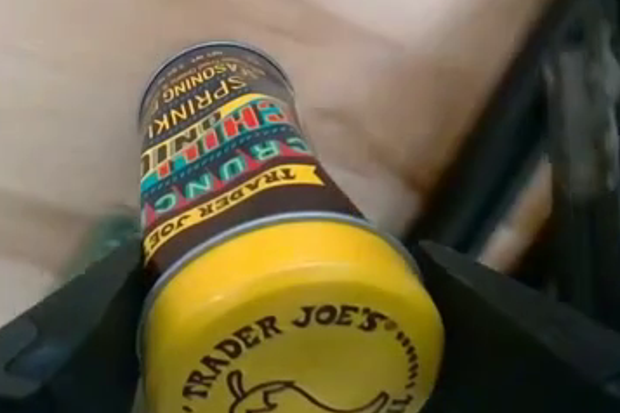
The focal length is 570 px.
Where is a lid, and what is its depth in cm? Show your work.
Location: (294, 327)
Endpoints: (148, 397), (431, 303)
Apparent size = √((431 − 148)² + (397 − 303)²) = 298 px
Physical size ≈ 4.4 cm
Depth = focal length × physical size ÷ apparent size = 570 × 4.4 ÷ 298 = 8.4 cm
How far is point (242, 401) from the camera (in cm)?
8.4
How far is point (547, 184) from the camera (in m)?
0.211
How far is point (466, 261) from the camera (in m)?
0.094
